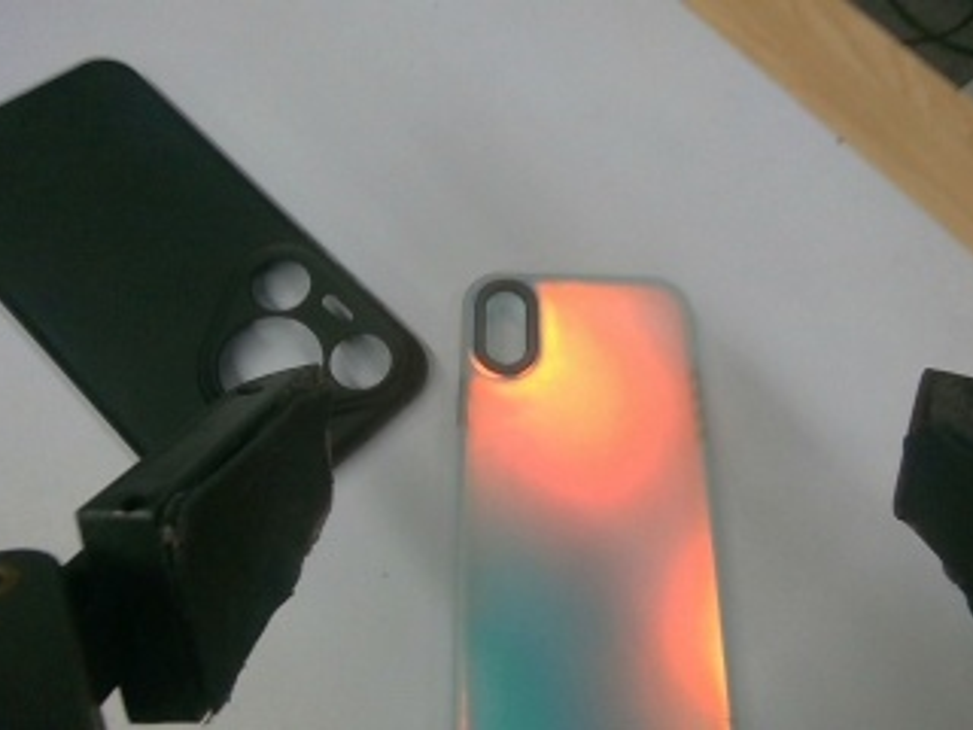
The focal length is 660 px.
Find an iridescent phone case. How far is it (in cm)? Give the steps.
Pixel: (594, 503)
Edge pixels: (463, 504), (709, 504)
Apparent size = 709 − 463 = 246 px
Real size ≈ 7.4 cm
Depth = focal length × real size / apparent size = 660 × 7.4 / 246 = 19.9 cm
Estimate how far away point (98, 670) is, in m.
0.061
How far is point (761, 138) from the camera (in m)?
0.259
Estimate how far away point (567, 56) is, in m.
0.263
